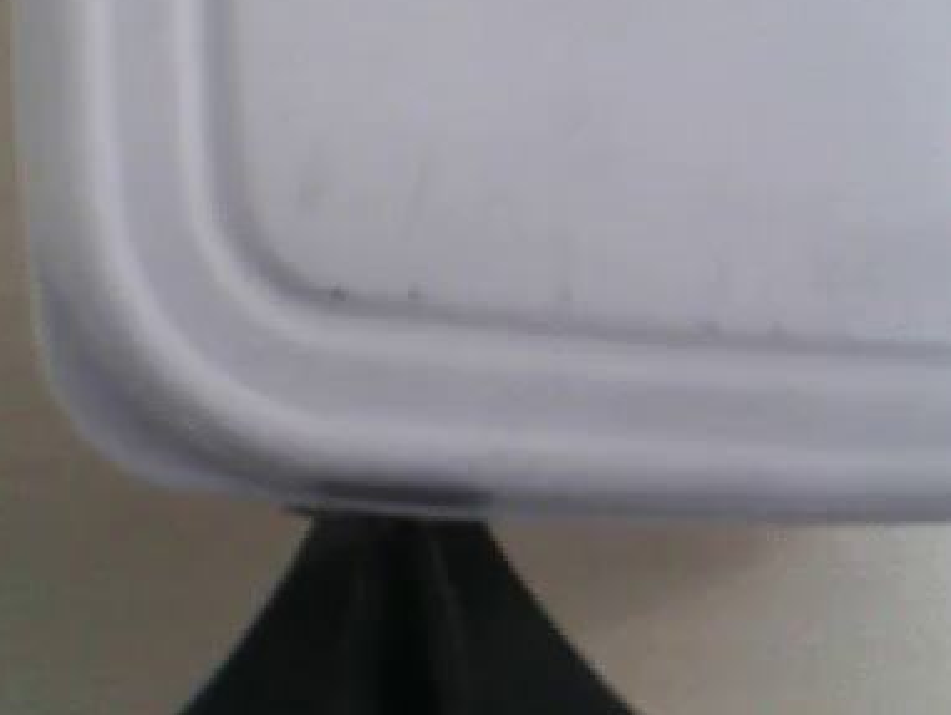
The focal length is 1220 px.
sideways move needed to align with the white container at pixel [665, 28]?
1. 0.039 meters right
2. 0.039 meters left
1. 0.039 meters right
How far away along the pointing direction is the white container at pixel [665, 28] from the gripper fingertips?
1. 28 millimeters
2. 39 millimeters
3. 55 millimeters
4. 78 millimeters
4. 78 millimeters
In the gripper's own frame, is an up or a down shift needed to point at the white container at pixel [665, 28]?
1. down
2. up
2. up
